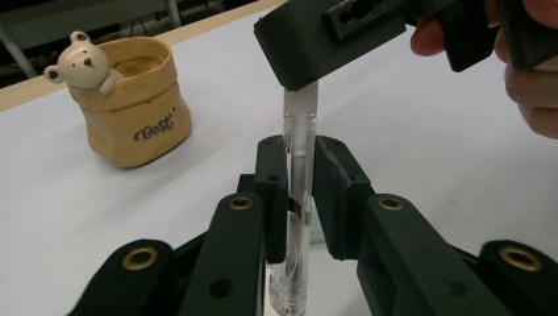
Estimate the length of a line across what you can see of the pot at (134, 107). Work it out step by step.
True size ≈ 9.6 cm
Edges: (96, 45), (167, 153)
Size in pixels = √((167 − 96)² + (153 − 45)²) = 129 px
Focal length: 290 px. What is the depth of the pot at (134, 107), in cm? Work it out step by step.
Distance from the camera = focal length × true size / size in pixels = 290 × 9.6 / 129 = 21.6 cm
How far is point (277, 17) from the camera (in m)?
0.08
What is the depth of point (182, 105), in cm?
24.4
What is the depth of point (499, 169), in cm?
23.7
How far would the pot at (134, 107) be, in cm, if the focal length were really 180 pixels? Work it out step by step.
Distance from the camera = focal length × true size / size in pixels = 180 × 9.6 / 129 = 13.4 cm
